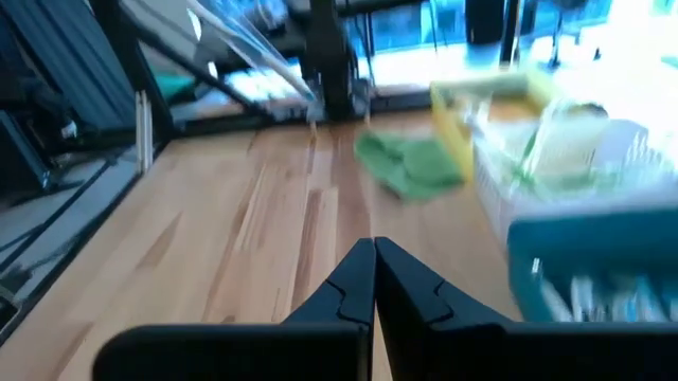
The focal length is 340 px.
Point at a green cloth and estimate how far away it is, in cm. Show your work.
Location: (410, 163)
Opposite edges: (362, 162), (460, 172)
Size in pixels = sqrt((460 - 362)^2 + (172 - 162)^2) = 99 px
Physical size ≈ 15.1 cm
Distance from the camera = focal length * physical size / size in pixels = 340 * 15.1 / 99 = 51.9 cm
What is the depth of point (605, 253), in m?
0.33
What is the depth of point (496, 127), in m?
0.42
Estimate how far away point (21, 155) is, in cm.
219.1
